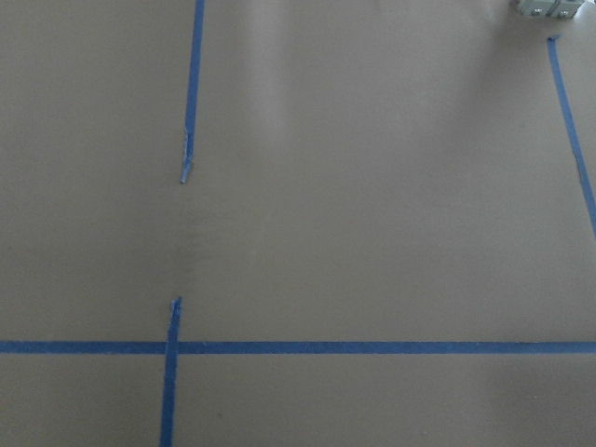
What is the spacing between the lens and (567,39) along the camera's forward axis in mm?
505

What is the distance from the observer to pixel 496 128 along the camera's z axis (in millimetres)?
458

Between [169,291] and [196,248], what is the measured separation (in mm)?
46

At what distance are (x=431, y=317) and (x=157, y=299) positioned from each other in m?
0.243

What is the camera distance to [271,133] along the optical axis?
1.444ft

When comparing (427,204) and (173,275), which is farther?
(427,204)

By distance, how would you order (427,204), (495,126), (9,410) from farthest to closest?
(495,126) → (427,204) → (9,410)

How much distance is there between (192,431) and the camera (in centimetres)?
34.6

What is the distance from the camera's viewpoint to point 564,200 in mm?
435

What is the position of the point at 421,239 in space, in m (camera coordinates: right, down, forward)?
(0.117, 0.013, 0.411)

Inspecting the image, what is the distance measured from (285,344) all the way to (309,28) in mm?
346

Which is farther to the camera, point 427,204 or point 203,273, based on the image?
point 427,204

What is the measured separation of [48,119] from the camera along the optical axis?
43.1 cm

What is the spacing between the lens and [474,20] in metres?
0.507

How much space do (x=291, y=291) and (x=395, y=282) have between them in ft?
0.312

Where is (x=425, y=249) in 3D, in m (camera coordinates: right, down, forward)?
(0.119, 0.022, 0.409)

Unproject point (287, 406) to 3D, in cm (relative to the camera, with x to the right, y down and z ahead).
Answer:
(-0.9, 14.8, 35.6)

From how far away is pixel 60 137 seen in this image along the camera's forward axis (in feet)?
1.395

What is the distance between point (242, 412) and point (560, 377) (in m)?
0.276

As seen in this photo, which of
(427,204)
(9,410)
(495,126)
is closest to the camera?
(9,410)

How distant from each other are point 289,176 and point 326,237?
7.2 centimetres

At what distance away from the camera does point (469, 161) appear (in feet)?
1.451

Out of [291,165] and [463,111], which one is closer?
[291,165]
